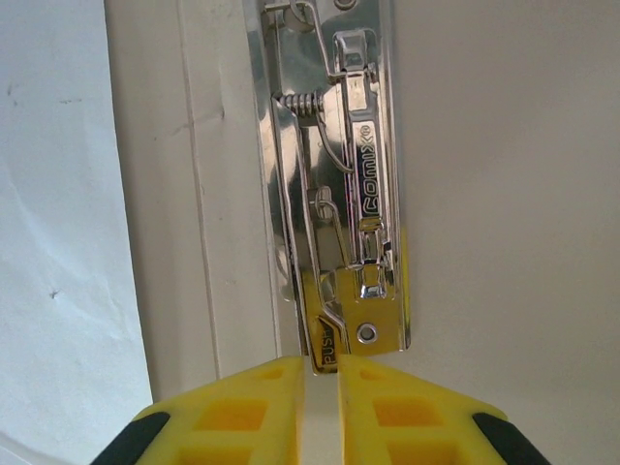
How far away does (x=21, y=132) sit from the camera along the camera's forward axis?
0.11 metres

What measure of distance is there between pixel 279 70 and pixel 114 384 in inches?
4.12

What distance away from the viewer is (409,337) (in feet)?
0.35

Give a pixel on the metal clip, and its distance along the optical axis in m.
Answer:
(339, 194), 0.099 m

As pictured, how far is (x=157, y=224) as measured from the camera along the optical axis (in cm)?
11.0

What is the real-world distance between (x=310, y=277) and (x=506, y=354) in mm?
61

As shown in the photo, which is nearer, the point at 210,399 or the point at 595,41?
the point at 210,399

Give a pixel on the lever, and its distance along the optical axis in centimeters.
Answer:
(363, 174), 9.9 centimeters

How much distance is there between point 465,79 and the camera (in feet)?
0.33

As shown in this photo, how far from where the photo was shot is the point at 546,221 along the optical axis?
0.10 m

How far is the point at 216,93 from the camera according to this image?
0.10 metres

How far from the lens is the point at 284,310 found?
0.11 meters

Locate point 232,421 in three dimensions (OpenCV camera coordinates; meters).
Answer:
(-0.015, 0.035, 0.070)

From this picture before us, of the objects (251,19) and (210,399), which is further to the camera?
(251,19)

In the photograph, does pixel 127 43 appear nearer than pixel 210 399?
No

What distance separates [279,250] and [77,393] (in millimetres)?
79

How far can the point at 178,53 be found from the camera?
0.10 meters

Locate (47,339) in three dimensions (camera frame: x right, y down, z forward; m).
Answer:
(-0.082, 0.033, 0.116)
